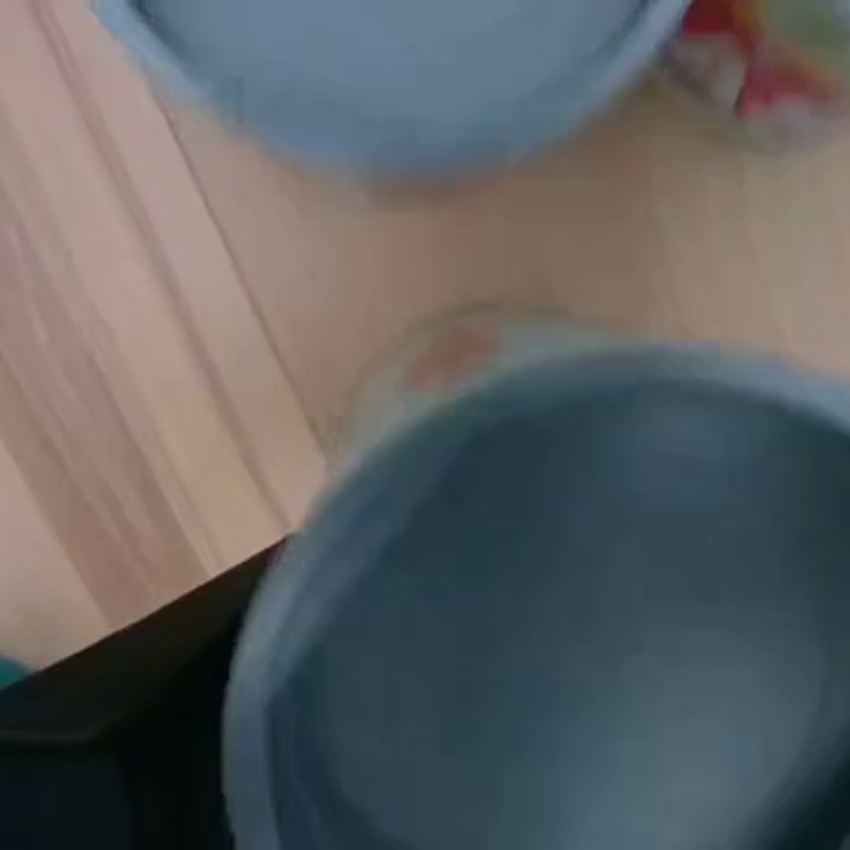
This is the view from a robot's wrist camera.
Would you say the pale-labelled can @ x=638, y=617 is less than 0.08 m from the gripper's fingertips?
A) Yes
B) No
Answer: A
